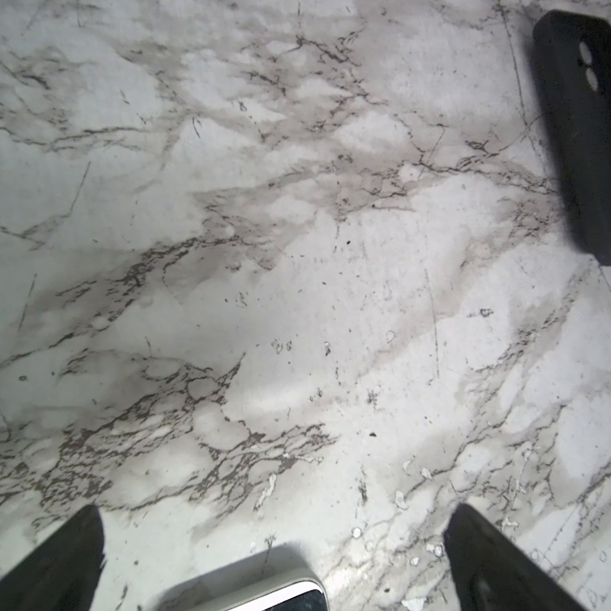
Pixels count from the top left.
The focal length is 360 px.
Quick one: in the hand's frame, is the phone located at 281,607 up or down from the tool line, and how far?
Down: 3.0 inches.
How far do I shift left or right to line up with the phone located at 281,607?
Right: 0.2 inches.
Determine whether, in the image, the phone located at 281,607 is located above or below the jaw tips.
Below.
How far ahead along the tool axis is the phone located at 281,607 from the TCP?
Approx. 0.8 inches.
